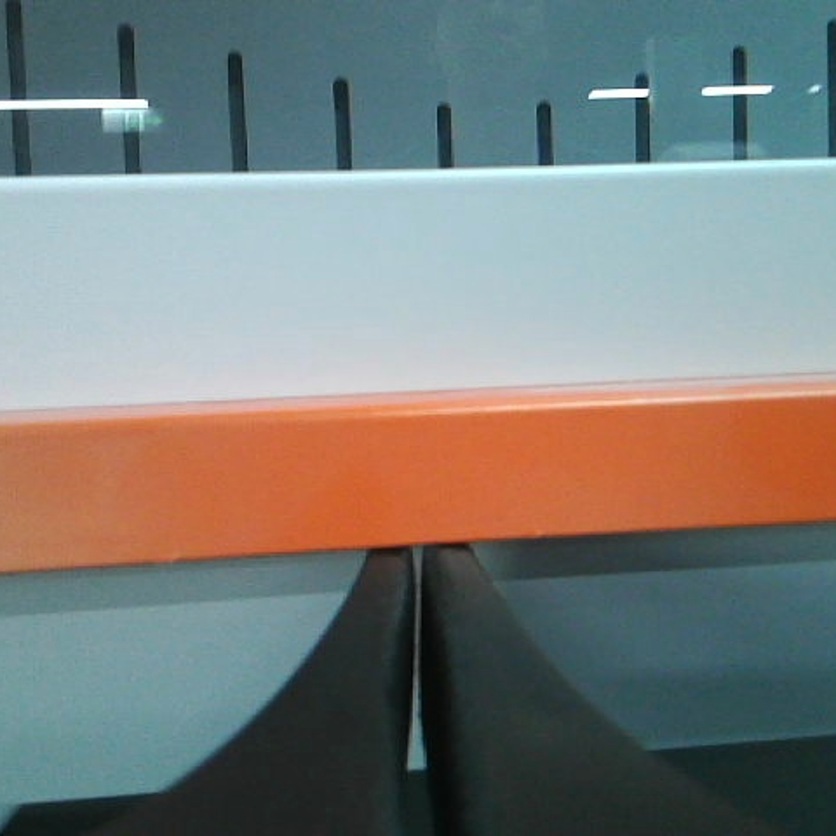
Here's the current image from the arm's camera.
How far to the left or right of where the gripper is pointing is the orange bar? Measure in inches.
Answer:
2.6 inches to the left
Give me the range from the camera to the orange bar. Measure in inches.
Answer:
5.6 inches
